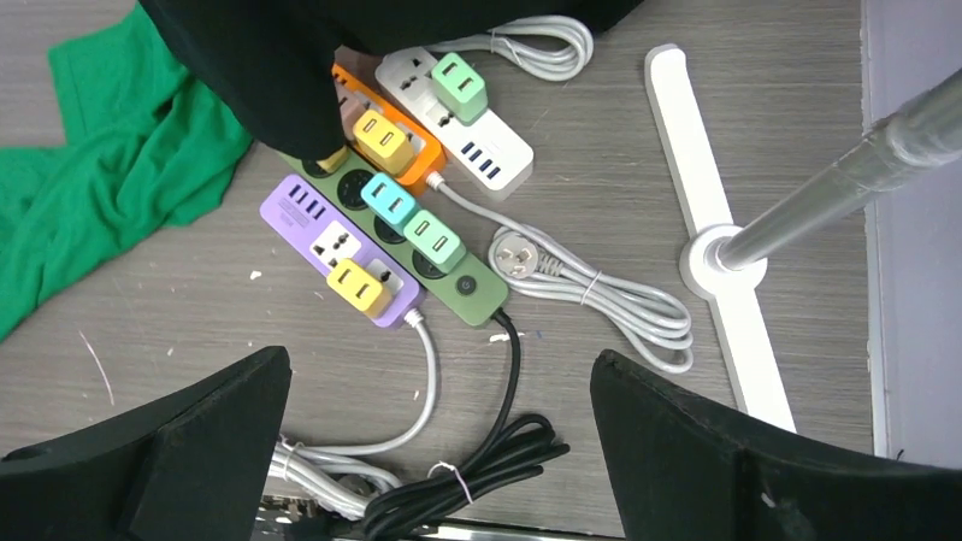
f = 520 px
Compared with the jaws, is the white power strip at (489, 151) on the left or the right?
=> right
Where does the plug at (458, 83) sit laterally compared with the fingertips?
=> 0.5 inches to the right
Tell me how much farther the gripper must advance to line up with the plug at (458, 83).
=> approx. 11.5 inches
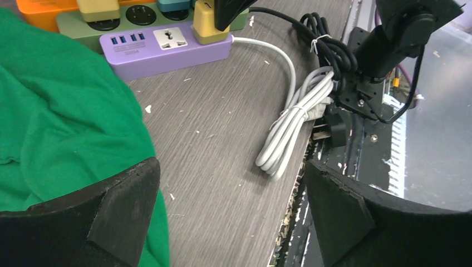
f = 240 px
Compared with the jaws, is the purple power strip on the left or the right?
=> left
Where does the plug at (207, 34) sit laterally compared with the fingertips?
=> 1.2 inches to the left
Tell me how much farther the gripper must advance to line up with the plug at (207, 34).
=> approx. 7.7 inches
